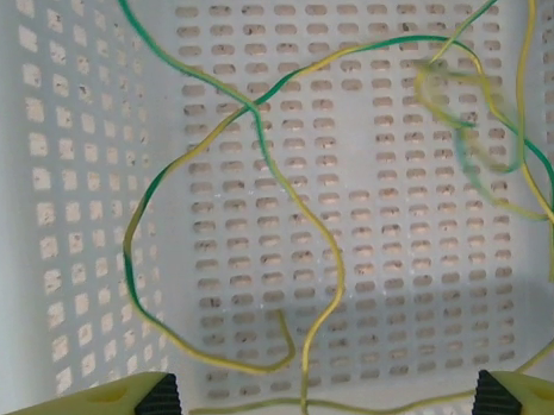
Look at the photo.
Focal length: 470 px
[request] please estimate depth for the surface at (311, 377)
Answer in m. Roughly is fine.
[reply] It's roughly 0.24 m from the lens.
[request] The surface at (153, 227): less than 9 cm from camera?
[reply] nope
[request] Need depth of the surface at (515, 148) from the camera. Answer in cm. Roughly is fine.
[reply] 24 cm from the camera.
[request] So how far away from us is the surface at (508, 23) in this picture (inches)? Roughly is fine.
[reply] Roughly 9 in.
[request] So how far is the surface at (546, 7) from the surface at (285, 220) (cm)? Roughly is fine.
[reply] ~18 cm
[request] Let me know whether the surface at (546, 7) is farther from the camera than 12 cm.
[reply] yep
